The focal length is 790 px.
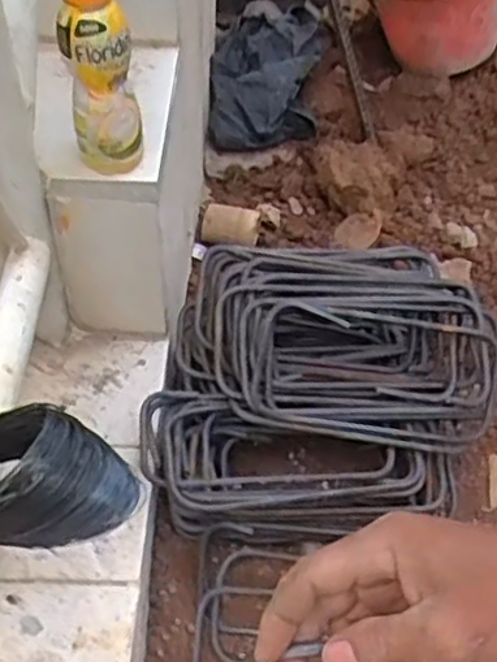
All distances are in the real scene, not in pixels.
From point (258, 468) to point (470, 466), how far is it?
24.7 cm

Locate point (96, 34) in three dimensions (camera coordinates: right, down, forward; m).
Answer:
(-0.121, -0.237, 0.666)

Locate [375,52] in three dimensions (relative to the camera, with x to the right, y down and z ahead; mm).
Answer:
(225, -487, 1428)

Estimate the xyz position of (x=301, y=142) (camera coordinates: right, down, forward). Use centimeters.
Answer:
(8.4, -29.5, 127.3)

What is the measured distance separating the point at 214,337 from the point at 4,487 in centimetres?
34.0

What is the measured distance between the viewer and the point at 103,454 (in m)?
0.52

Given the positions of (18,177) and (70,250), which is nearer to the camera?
(18,177)

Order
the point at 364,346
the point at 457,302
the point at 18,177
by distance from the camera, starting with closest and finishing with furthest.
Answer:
the point at 18,177
the point at 457,302
the point at 364,346

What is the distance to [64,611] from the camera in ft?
2.27

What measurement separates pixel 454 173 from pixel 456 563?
95.7 centimetres

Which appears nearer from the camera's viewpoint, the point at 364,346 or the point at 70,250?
the point at 70,250

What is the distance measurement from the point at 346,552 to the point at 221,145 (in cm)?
97.2

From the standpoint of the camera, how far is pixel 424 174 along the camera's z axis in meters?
1.20

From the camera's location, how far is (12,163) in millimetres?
718

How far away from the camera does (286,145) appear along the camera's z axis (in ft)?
4.14

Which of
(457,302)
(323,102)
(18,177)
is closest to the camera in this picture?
(18,177)

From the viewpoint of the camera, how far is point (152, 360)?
87.4cm

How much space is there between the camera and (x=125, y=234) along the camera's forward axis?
31.33 inches

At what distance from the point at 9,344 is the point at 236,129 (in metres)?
0.65

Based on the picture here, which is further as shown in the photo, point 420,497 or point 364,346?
point 364,346

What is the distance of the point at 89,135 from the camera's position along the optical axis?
2.413 ft

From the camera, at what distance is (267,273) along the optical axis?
0.81 m

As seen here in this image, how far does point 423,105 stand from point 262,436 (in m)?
0.74
